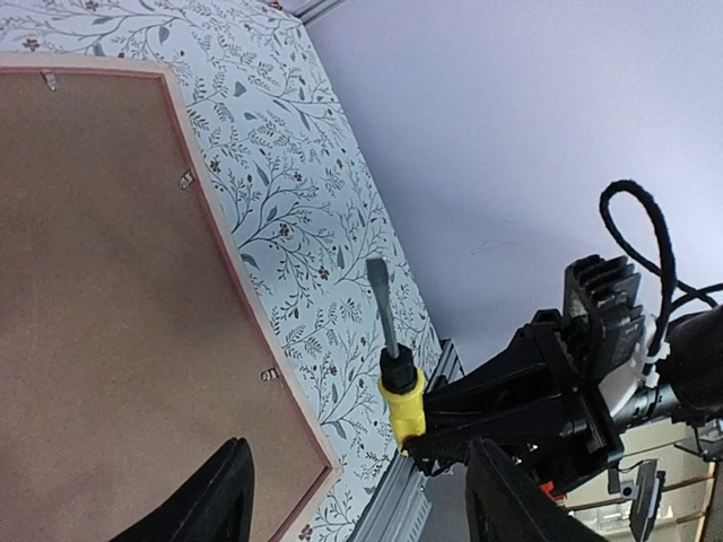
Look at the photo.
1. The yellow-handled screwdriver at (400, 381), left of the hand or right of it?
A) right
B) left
A
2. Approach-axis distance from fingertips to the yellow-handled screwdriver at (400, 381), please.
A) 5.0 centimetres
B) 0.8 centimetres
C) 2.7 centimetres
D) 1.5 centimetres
A
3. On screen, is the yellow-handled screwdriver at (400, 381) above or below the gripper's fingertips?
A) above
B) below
A
